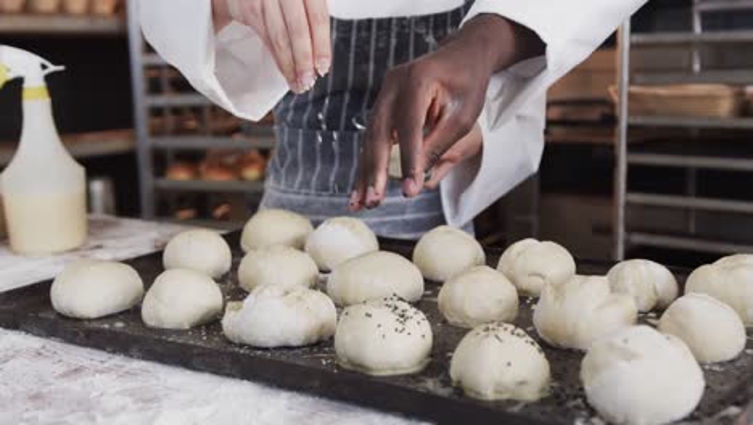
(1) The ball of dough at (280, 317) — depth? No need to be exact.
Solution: 1044 mm
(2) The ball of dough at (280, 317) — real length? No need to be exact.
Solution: 88 mm
